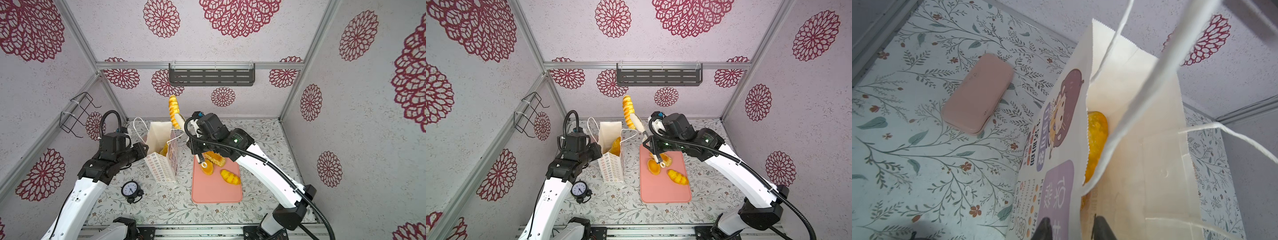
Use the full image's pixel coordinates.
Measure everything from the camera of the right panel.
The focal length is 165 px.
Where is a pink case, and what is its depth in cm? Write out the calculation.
Location: (977, 92)
Edges: (956, 127), (1002, 60)
Size in pixels = √((1002 - 956)² + (127 - 60)²) = 81 px
Actual size ≈ 16.2 cm
Depth = focal length × actual size / size in pixels = 165 × 16.2 / 81 = 33.0 cm
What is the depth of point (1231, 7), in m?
0.416
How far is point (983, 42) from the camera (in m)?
0.395
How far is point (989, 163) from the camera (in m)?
0.322
